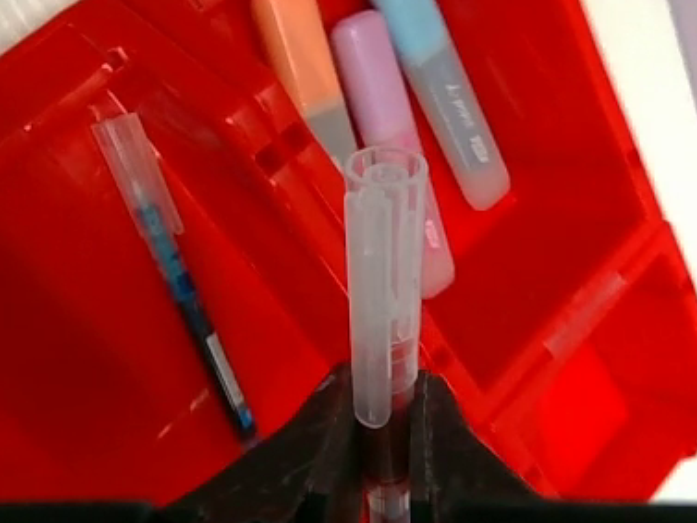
Q: camera to the surface at (235,174) longer than camera to the surface at (298,315)? Return JSON.
A: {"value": false}
Q: camera to the surface at (494,213) longer than camera to the surface at (653,516)? Return JSON.
A: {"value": true}
Q: camera to the surface at (41,165) longer than camera to the surface at (448,154)? Return JSON.
A: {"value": false}
Q: dist the surface at (41,165) to the surface at (494,213)? Give it in mm. Return JSON.
A: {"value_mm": 187}
Q: camera to the surface at (139,339) distance pls
Give it in mm. Return JSON.
A: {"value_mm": 267}
